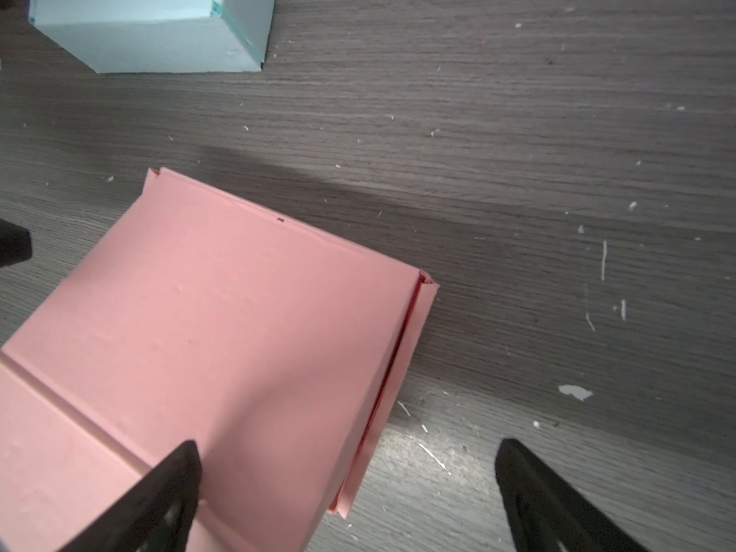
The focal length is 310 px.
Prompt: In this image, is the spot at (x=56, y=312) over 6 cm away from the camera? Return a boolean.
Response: true

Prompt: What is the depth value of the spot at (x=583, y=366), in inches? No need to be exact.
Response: 6 in

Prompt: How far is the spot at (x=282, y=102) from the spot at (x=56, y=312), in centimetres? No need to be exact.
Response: 15 cm

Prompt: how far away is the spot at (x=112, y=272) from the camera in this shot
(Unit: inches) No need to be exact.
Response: 5 in

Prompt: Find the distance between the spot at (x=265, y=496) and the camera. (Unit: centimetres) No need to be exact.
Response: 9 cm

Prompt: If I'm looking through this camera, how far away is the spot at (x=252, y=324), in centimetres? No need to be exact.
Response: 12 cm

